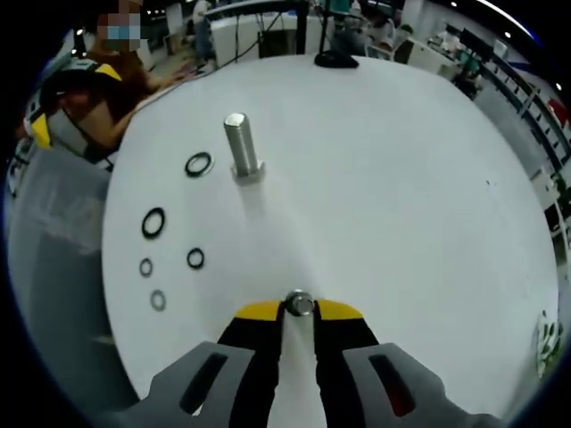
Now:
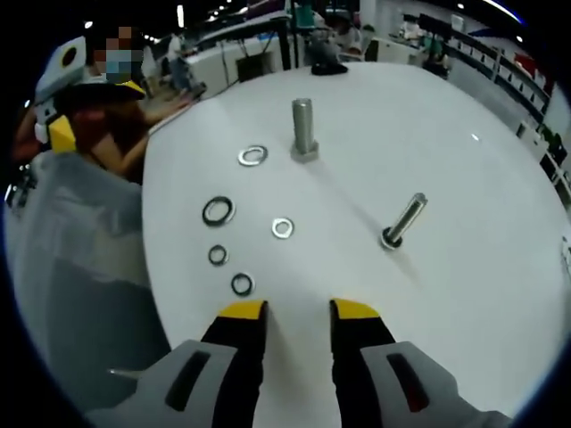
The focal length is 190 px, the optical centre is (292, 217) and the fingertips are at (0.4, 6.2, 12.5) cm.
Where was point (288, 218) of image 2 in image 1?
[203, 248]
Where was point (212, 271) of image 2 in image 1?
[140, 281]
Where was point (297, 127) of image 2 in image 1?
[234, 148]
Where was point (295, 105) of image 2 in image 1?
[228, 125]
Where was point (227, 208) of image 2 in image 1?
[160, 222]
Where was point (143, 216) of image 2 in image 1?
[106, 207]
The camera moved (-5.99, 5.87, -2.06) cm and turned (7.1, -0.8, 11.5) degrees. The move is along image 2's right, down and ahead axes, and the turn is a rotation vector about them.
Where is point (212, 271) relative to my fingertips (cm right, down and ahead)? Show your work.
In image 1: (140, 281)
Lens distortion: too large to triangulate
Depth ≈ 14.5 cm
Right of the camera ≈ -6.7 cm
Down from the camera ≈ 4.5 cm
From the fingertips = (right, down, depth) - fingertips = (-6.7, 4.5, 14.5) - (0.4, 6.2, 12.5) = (-7.1, -1.7, 2.0) cm
Between the fingers? no
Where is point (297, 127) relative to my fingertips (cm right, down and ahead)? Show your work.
In image 1: (234, 148)
Lens distortion: too large to triangulate
Depth ≈ 17.2 cm
Right of the camera ≈ 0.5 cm
Down from the camera ≈ -8.9 cm
From the fingertips = (right, down, depth) - fingertips = (0.5, -8.9, 17.2) - (0.4, 6.2, 12.5) = (0.1, -15.1, 4.7) cm
Between the fingers? no
